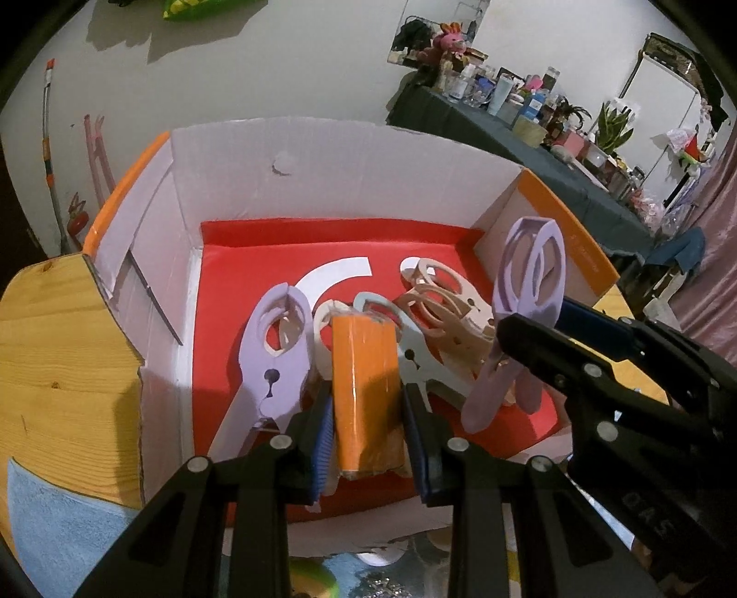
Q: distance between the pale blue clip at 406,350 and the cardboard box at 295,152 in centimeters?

15

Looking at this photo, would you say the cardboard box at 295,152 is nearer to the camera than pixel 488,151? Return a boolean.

True

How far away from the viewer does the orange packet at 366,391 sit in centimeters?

11

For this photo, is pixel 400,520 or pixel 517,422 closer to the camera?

pixel 400,520

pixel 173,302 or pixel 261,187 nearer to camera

pixel 173,302

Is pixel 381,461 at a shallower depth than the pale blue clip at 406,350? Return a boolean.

True

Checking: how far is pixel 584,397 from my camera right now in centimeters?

7

